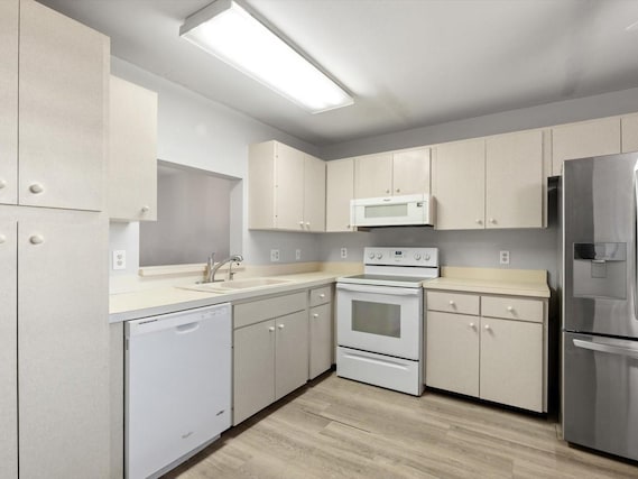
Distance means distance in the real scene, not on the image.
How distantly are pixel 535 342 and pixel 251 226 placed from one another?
240 centimetres

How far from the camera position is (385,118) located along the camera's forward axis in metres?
3.08

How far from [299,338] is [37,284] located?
175 cm

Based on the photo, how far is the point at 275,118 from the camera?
309cm

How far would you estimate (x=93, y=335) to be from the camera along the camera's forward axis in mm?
1410

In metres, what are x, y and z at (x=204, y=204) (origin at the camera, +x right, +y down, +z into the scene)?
(-1.01, -0.31, 2.92)

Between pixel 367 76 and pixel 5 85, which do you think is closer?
pixel 5 85

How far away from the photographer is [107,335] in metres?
1.45

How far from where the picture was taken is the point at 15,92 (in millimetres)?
1197

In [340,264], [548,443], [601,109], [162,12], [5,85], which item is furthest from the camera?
[340,264]

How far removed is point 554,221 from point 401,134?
164 centimetres

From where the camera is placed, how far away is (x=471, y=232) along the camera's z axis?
303cm

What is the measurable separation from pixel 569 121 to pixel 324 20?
7.22 ft

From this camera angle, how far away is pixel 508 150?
257cm

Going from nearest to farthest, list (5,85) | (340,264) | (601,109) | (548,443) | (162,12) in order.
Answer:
(5,85), (162,12), (548,443), (601,109), (340,264)

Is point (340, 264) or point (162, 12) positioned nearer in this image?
point (162, 12)

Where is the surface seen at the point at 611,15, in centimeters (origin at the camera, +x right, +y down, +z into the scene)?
(148, -113, 164)

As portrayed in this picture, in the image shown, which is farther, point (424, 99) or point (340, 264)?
point (340, 264)

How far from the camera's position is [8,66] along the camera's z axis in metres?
1.18

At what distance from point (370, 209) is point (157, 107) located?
1.88 m

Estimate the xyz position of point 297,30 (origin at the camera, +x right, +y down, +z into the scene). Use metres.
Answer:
(-0.12, -1.14, 1.80)

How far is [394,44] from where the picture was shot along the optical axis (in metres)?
1.92

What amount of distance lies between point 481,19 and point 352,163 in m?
1.77
